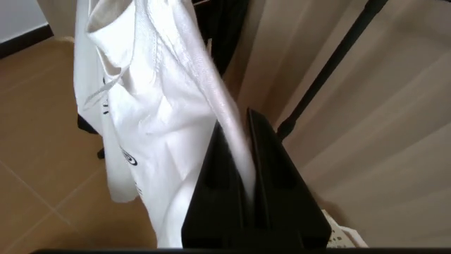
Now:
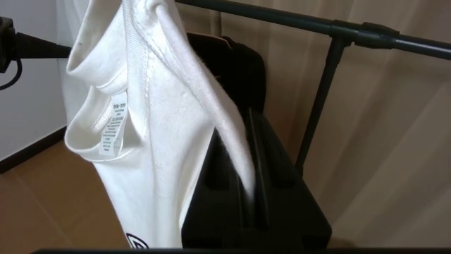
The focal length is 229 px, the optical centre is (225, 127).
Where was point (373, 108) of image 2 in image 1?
[366, 67]
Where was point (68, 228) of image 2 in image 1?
[15, 163]
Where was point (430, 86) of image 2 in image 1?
[431, 53]
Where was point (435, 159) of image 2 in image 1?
[406, 123]
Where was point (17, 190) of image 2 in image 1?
out of view
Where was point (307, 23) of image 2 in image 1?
out of view
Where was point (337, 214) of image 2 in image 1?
[300, 163]
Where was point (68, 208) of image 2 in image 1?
[12, 142]
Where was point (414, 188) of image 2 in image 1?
[378, 147]
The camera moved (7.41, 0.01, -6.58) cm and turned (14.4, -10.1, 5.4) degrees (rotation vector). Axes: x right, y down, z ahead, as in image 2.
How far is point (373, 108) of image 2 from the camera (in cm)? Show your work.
In image 1: (366, 67)
Lens distortion: small
With the camera's turn undone = (366, 67) rotated by (-14.4, 10.1, -5.4) degrees = (417, 106)
Disparity in x = 417 - 373 = 44 px
Pixels from centre = 417 - 225 = 192 px
Depth = (focal length × move right - pixels from centre × move ahead) / disparity = (229 × 7.41 - 192 × (-6.58)) / 44 = (1696.89 - (-1263.36)) / 44 = 2960.25 / 44 = 67.3 cm
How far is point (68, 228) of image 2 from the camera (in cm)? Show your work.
In image 1: (15, 163)
Lens distortion: small
With the camera's turn undone = (15, 163) rotated by (-14.4, 10.1, -5.4) degrees = (73, 234)
Disparity in y = 234 - 228 = 6 px, too small to triangulate
Depth ≈ 130.1 cm
